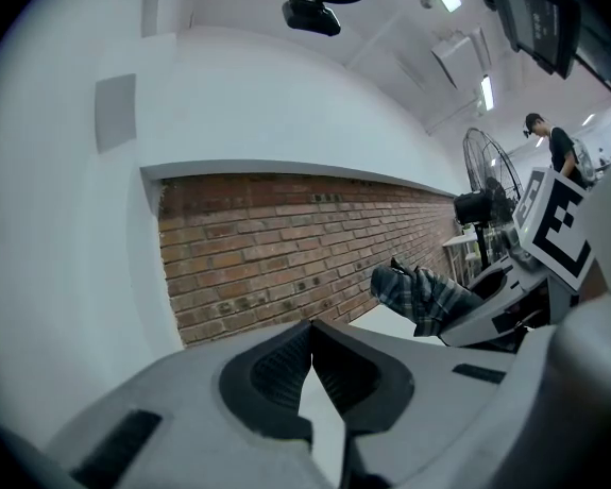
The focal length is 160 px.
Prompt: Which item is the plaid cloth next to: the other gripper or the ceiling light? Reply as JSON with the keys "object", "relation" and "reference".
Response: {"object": "plaid cloth", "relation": "next to", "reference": "other gripper"}

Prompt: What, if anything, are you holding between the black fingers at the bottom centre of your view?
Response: I'm not holding anything between those fingers.

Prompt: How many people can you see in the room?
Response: I can see one person.

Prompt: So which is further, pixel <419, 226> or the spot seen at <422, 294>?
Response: pixel <419, 226>

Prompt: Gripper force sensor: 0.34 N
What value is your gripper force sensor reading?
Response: 0.34 N

